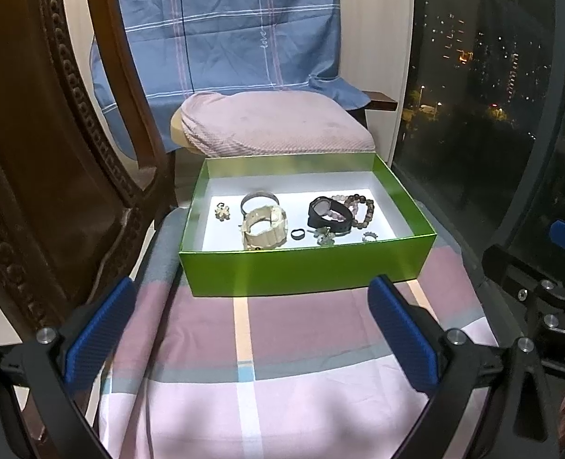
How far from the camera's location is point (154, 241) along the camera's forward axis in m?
0.331

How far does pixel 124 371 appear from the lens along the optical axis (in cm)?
19.2

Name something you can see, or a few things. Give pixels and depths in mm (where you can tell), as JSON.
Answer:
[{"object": "dark window", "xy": [506, 95]}, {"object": "flower charm", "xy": [223, 211], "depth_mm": 410}, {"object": "draped blue sheet", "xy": [223, 12], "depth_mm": 775}, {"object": "checked pink cloth", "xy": [288, 388], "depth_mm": 233}, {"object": "silver bangle", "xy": [260, 200]}, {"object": "black watch", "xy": [329, 214]}]

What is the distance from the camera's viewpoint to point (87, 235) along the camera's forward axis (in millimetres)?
194

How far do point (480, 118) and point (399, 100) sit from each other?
45.5 centimetres

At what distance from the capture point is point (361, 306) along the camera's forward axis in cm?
30.5

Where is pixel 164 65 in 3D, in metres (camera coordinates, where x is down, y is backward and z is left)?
(-0.568, -0.809, 0.405)

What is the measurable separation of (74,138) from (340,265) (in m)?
0.279

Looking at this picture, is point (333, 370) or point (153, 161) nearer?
point (333, 370)

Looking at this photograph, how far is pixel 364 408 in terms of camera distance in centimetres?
21.6

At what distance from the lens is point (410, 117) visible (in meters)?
1.164

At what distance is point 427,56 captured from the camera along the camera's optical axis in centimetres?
93.6

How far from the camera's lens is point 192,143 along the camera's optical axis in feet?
1.580

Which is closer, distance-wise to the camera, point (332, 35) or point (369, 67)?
point (332, 35)

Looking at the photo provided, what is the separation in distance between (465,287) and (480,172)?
722 millimetres

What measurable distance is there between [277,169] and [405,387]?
349 mm

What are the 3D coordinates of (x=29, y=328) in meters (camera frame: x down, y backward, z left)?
(0.070, -0.117, 0.153)
